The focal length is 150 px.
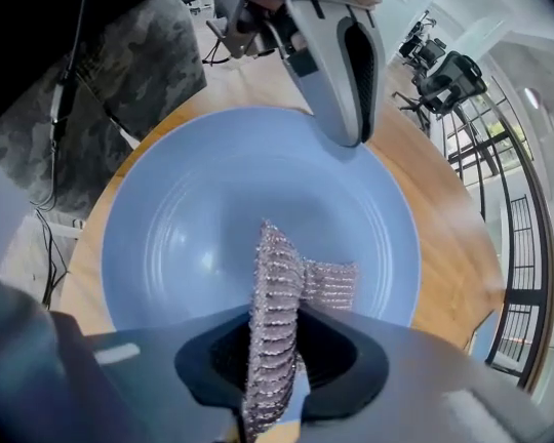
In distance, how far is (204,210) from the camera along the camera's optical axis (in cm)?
11.7

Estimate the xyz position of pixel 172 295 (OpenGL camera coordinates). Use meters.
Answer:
(-0.082, -0.057, -0.102)

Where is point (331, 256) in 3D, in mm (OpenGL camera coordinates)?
(45, -29, -121)

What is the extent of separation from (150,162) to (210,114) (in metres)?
0.060

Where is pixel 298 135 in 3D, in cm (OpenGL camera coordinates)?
(1.7, 7.2, -12.0)

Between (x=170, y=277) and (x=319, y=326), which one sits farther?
(x=170, y=277)

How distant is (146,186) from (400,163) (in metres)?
0.275

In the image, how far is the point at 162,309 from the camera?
0.096m

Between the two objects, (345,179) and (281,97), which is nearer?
(345,179)

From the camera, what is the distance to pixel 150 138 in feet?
0.427

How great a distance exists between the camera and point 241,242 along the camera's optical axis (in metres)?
0.118

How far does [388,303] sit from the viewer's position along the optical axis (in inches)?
4.45

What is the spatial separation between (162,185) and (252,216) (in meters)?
0.079

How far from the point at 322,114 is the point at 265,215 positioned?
87 mm

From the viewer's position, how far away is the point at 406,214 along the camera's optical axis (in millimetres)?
111

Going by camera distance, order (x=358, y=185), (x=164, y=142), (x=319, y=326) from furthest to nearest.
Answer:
(x=358, y=185), (x=164, y=142), (x=319, y=326)

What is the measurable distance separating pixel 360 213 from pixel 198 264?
0.465 ft

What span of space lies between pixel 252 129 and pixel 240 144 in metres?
0.016

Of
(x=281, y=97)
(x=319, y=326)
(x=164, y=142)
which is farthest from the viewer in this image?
(x=281, y=97)

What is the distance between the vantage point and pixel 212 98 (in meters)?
0.148

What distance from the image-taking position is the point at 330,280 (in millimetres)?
114

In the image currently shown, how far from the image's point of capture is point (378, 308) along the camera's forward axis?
4.45 inches

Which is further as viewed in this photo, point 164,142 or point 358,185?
point 358,185
